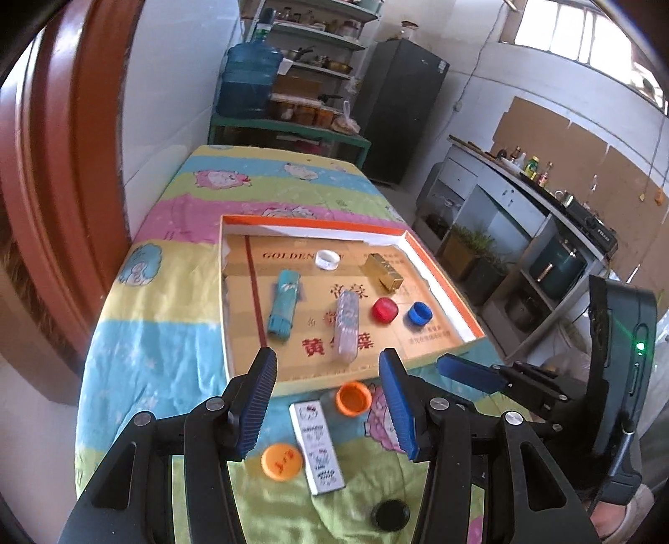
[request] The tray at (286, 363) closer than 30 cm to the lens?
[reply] yep
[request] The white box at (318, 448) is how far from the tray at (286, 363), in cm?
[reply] 8.3
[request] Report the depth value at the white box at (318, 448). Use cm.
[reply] 16.7
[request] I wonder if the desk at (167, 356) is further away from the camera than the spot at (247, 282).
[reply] nope
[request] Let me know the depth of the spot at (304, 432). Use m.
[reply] 0.173
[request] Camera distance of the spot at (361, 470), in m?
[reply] 0.168
